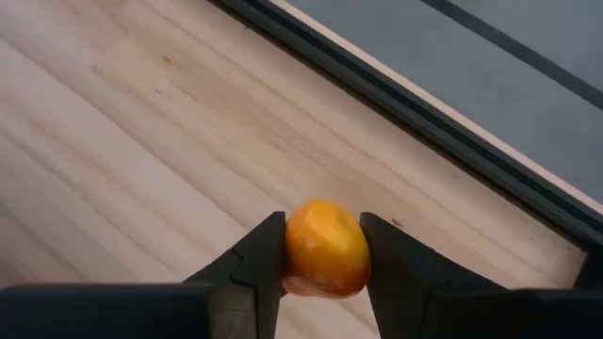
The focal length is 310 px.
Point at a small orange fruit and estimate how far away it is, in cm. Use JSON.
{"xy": [324, 247], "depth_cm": 8.7}
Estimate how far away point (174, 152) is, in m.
0.231
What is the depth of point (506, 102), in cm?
117.3
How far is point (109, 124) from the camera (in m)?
0.235
